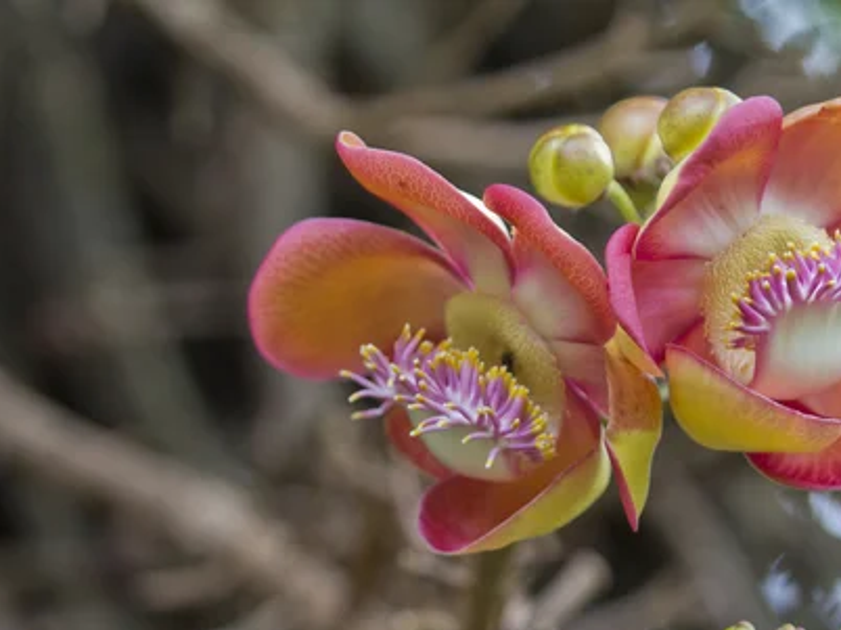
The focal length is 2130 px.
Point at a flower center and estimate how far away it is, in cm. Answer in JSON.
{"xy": [455, 398], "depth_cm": 50.0}
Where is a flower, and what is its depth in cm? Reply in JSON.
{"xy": [467, 350], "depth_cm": 51.7}
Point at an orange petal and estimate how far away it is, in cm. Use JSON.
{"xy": [344, 294], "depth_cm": 52.9}
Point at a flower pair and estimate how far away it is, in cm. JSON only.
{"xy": [595, 344], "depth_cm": 49.7}
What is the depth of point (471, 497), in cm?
52.2
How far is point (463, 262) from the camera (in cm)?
51.9
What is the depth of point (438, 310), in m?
0.536
